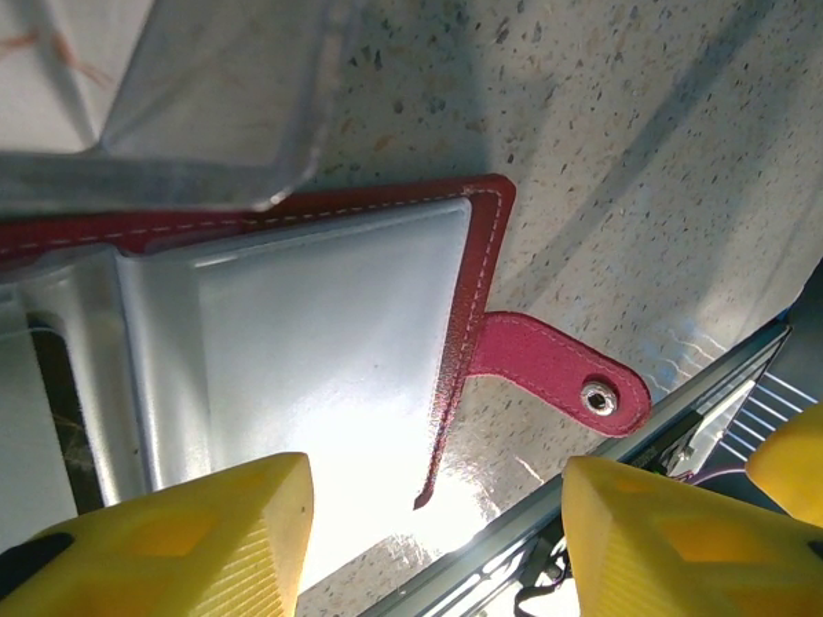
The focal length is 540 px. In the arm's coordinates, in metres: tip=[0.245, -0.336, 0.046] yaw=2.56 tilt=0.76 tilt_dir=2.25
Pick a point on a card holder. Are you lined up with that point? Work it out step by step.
Card holder: pixel (306, 342)
Going straight down, the gripper lands at: (353, 397)
Offset right in the image: about -0.007 m
Offset up in the image: about 0.021 m
Image right, in the arm's axes = (cos(yaw), sin(yaw)) = (cos(2.56), sin(2.56)) = (-0.836, 0.549)
Image up, in the arm's axes = (-sin(yaw), cos(yaw)) = (-0.549, -0.836)
Move = offset right * image right + offset up * image up = -0.007 * (-0.836, 0.549) + 0.021 * (-0.549, -0.836) = (-0.006, -0.021) m
New position = tip + move = (0.245, -0.336) + (-0.006, -0.021) = (0.239, -0.357) m
Length of the move = sqrt((-0.006)^2 + (-0.021)^2) = 0.022 m
Lined up (within 0.02 m)? 0.022 >= 0.02, so no
